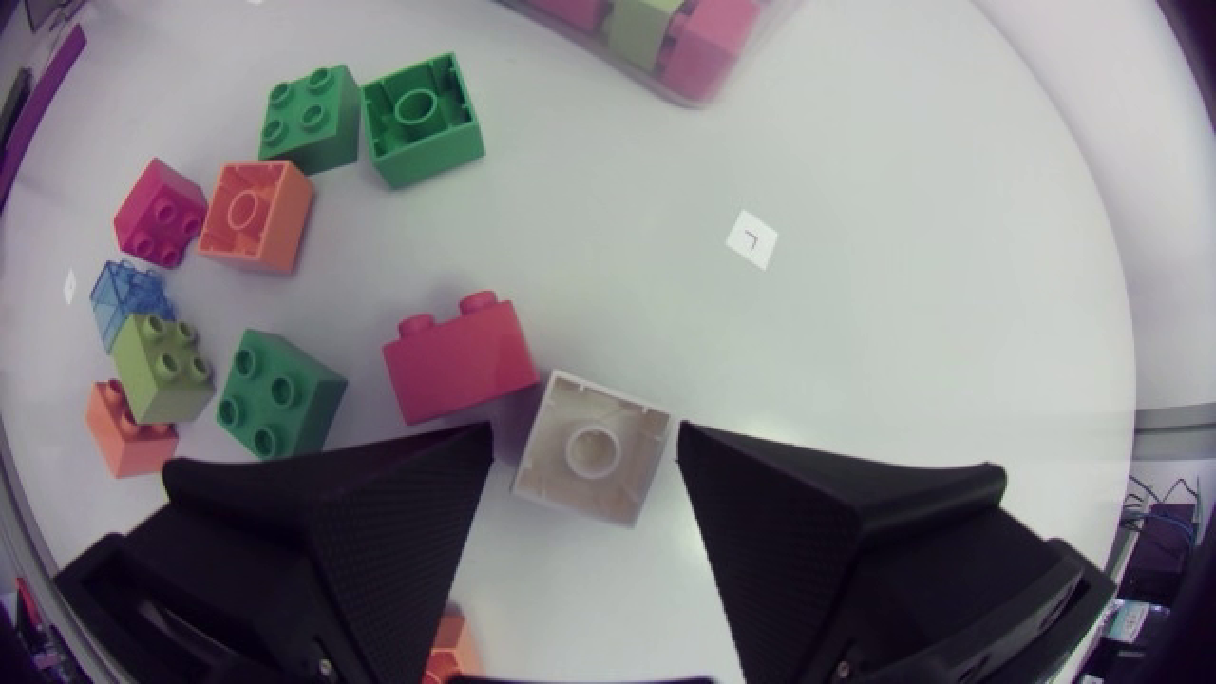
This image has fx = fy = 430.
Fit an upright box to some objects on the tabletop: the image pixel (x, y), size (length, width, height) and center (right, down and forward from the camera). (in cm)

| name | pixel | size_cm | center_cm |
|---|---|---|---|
| green toy block | [420, 120] | [3.9, 3.3, 2.4] | [-5.7, -6.6, 11.1] |

